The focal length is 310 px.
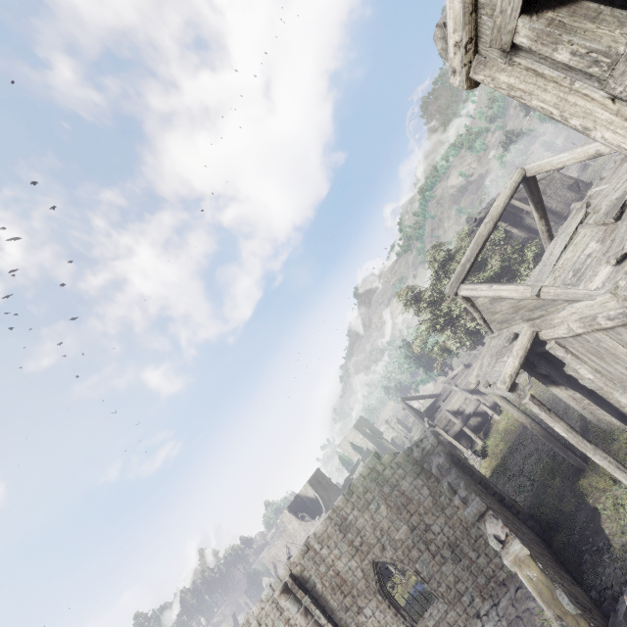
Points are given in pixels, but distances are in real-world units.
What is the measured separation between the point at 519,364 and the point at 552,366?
2566mm

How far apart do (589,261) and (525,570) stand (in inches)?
364

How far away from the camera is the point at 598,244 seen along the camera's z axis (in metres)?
7.52

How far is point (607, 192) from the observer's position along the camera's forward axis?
315 inches

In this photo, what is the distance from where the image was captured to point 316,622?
47.6ft

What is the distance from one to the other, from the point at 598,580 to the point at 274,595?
13.2 m

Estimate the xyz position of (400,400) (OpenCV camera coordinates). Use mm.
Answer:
(9109, 9109, 32938)

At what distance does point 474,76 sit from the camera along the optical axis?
12.5 ft

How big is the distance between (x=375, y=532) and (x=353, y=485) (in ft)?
7.28

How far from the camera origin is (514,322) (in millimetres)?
11539

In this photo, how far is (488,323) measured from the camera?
1348cm

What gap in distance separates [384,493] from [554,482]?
306 inches

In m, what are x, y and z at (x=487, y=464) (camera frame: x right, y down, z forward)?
(12.06, 10.50, 21.75)

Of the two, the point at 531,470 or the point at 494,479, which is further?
the point at 494,479

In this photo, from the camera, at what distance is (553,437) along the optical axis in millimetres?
13836

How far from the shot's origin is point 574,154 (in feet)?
31.1

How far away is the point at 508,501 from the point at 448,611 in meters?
5.49

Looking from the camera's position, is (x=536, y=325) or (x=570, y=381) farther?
(x=570, y=381)

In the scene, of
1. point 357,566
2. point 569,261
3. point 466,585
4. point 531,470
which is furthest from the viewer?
point 531,470

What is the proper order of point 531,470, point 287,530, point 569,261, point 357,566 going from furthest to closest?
point 287,530 > point 531,470 > point 357,566 > point 569,261

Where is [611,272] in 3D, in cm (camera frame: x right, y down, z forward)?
(652, -89, 685)

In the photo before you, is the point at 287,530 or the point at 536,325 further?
the point at 287,530

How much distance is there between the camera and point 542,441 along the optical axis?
703 inches
